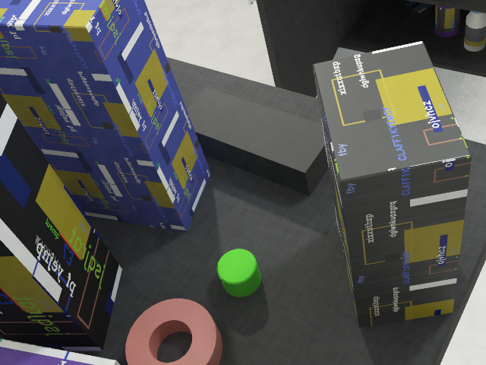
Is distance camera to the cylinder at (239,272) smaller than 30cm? no
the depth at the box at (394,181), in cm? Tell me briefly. Close to 31.3cm.
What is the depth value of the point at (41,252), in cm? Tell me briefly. 39.2cm from the camera.
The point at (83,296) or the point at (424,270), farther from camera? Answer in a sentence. The point at (83,296) is the more distant one.
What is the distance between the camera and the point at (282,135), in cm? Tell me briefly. Somewhere near 52.5cm.
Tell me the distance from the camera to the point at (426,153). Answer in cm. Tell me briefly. Close to 30.9cm.
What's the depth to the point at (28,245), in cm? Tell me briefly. Maybe 37.8cm.
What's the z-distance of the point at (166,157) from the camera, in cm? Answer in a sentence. Its depth is about 47.1cm.
